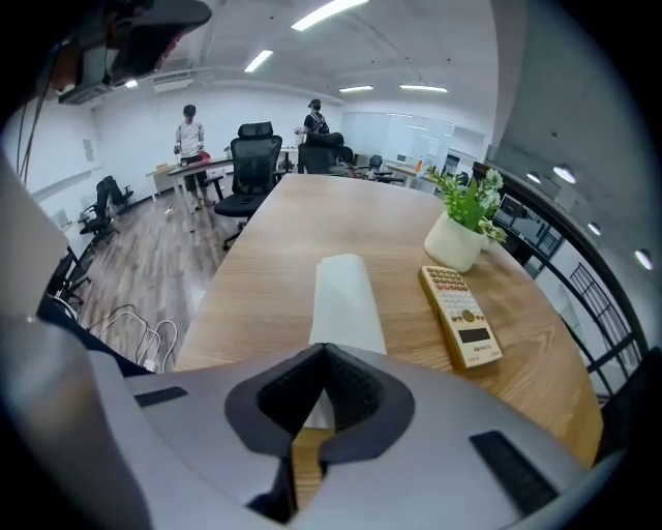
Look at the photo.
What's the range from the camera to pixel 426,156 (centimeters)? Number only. 351.4
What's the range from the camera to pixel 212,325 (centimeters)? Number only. 13.0
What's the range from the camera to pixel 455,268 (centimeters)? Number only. 22.5
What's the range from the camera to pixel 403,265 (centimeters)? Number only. 22.9
